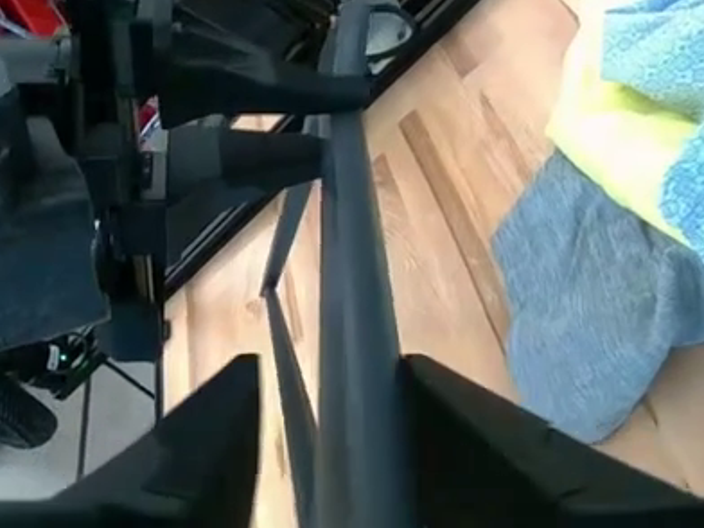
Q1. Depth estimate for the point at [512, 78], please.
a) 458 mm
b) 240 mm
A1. a

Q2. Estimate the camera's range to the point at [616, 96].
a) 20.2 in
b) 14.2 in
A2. b

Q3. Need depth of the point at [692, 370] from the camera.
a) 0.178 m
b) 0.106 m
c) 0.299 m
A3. c

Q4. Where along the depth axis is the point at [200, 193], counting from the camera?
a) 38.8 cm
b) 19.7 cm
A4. b

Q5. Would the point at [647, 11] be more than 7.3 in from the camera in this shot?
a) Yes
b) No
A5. a

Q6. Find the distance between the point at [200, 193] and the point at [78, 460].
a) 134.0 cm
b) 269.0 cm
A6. b

